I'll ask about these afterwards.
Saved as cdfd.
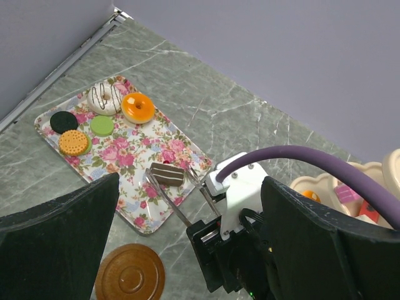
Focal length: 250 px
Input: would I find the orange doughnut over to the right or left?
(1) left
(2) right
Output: 1
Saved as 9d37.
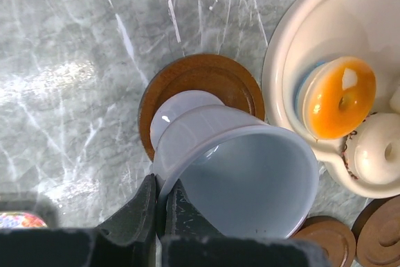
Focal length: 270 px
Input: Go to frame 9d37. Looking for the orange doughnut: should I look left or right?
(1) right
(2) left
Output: 1
